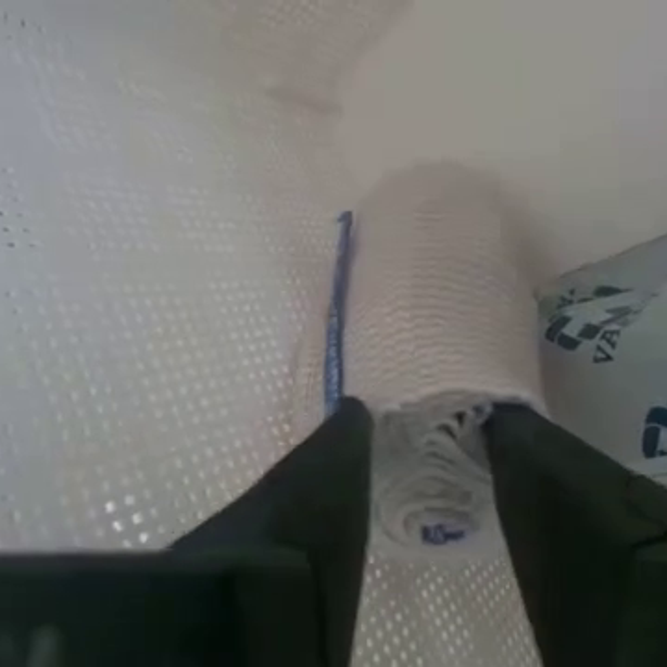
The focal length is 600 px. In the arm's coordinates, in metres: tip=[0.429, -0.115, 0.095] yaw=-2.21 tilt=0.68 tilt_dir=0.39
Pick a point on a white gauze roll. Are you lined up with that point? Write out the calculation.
White gauze roll: pixel (428, 315)
Where the gripper would land if lowered straight down: (436, 433)
Error right in the image ≈ -0.003 m
Error up in the image ≈ 0.022 m
Image right, in the arm's axes = (cos(yaw), sin(yaw)) = (cos(-2.21), sin(-2.21)) = (-0.597, -0.803)
Image up, in the arm's axes = (-sin(yaw), cos(yaw)) = (0.803, -0.597)
Move = error right · image right + error up · image up = -0.003 · (-0.597, -0.803) + 0.022 · (0.803, -0.597) = (0.019, -0.011) m
Goal = tip + move = (0.429, -0.115) + (0.019, -0.011) = (0.448, -0.126) m
Length of the move = √(0.019² + (-0.011)²) = 0.022 m
Lined up (within 0.02 m)? 0.022 ≥ 0.02, so no
